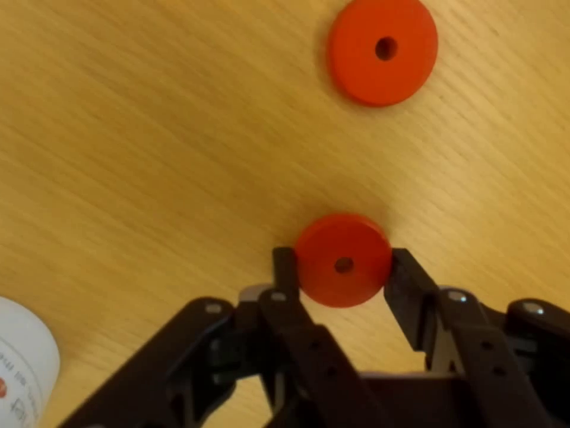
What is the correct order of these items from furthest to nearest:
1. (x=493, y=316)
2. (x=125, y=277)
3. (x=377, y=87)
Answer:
(x=125, y=277) > (x=377, y=87) > (x=493, y=316)

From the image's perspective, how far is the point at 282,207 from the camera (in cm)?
17.2

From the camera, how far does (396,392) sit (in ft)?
0.30

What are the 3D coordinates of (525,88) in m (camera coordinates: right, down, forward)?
(0.089, -0.047, 0.167)

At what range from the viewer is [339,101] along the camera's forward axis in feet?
0.53

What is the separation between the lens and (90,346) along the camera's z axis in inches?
7.20

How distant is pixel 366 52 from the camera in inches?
5.79

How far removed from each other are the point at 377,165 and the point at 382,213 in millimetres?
20

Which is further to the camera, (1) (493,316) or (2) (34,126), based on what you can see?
(2) (34,126)

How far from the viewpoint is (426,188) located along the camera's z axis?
0.18 metres

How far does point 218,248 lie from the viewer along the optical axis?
17.5 centimetres

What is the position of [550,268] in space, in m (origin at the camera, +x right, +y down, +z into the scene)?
(0.113, 0.024, 0.192)

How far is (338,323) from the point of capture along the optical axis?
0.628 feet

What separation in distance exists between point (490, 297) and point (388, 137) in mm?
86

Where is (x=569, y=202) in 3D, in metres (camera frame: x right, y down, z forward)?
(0.115, -0.005, 0.183)

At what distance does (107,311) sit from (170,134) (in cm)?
7.9

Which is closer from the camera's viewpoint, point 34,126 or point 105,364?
point 34,126

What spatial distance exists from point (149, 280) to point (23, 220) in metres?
0.05

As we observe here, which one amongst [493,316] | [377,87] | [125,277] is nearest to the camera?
[493,316]

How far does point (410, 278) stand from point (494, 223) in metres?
0.06

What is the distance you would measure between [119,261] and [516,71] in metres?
0.17

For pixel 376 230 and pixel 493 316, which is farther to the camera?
pixel 376 230

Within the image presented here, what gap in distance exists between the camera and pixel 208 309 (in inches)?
4.53
